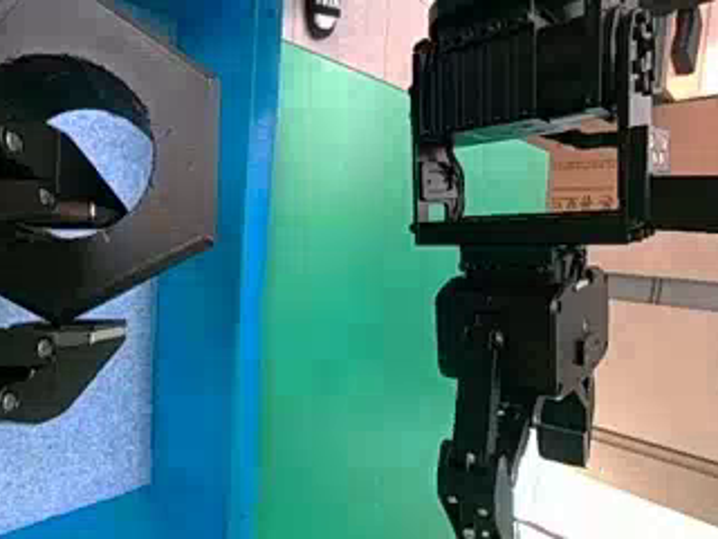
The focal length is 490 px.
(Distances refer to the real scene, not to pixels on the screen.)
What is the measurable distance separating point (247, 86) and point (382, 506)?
1.747 ft

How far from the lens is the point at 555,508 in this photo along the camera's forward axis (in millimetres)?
1937

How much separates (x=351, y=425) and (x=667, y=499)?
196.1cm

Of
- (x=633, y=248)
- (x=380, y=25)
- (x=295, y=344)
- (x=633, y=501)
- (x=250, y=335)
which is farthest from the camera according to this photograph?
(x=633, y=248)

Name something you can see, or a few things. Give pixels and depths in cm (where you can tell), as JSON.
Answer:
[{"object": "nut", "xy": [182, 158]}, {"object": "bin", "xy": [209, 369], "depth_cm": 30.3}]

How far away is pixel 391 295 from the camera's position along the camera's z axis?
58.9 centimetres

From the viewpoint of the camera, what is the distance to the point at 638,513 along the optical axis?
191.3 cm

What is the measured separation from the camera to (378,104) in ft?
1.769

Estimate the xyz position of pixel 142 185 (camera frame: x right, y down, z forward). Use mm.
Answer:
(-148, -58, 321)

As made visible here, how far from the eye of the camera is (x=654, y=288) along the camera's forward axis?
83.33 inches

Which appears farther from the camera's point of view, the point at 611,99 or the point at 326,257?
the point at 326,257

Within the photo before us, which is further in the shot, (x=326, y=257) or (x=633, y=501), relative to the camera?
(x=633, y=501)

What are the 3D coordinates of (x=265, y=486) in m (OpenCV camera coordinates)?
(-0.089, 0.207, 0.454)

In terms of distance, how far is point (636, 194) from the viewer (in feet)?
0.620

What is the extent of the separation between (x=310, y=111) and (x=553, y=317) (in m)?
0.335

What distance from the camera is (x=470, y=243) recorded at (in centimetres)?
23.1

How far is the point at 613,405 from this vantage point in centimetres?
211.5

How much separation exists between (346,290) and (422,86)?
1.013ft
